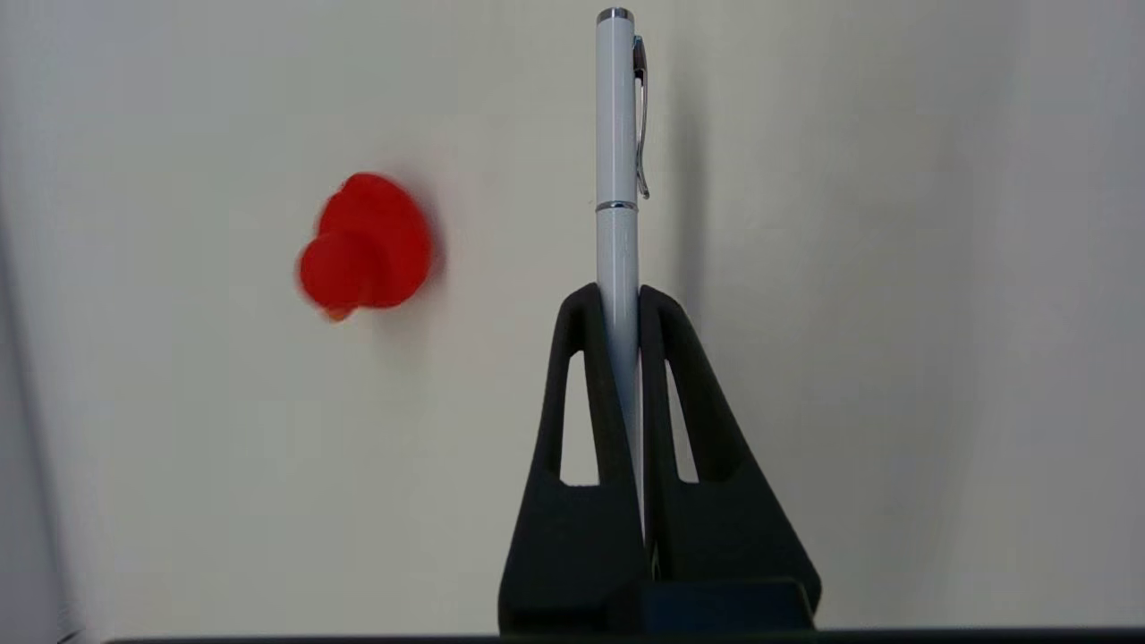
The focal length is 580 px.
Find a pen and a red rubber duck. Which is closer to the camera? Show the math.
Pen: at (622, 65), depth ≈ 11.7 cm
Red rubber duck: at (363, 262), depth ≈ 19.8 cm
Depths: 11.7 < 19.8
Closer: pen
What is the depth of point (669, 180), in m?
0.194
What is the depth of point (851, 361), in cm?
18.9
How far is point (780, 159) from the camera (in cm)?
18.3
